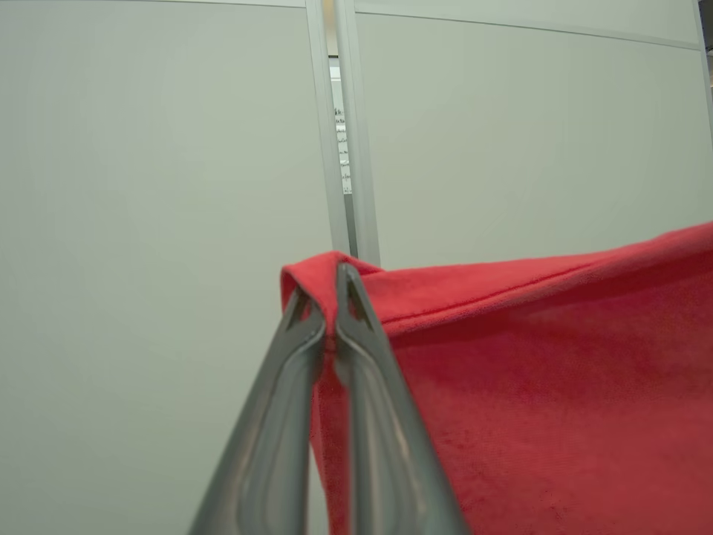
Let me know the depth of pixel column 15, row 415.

I'd say 0.461m.

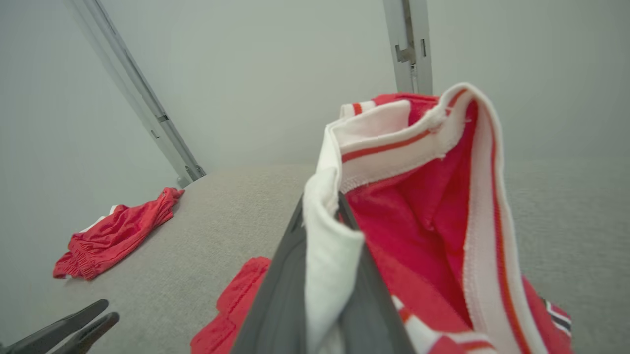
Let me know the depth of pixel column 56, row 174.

I'd say 0.715m.

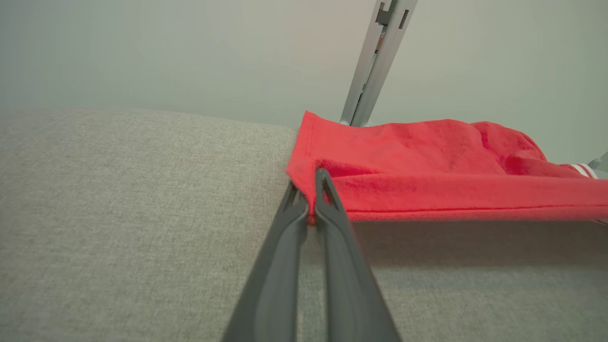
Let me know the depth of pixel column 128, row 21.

I'd say 0.409m.

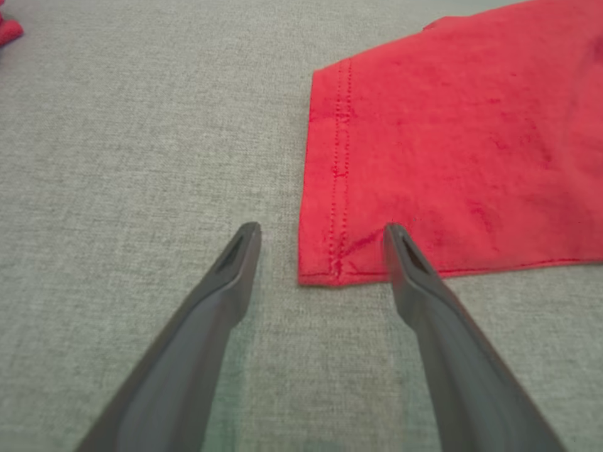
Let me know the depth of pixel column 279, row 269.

I'd say 0.108m.

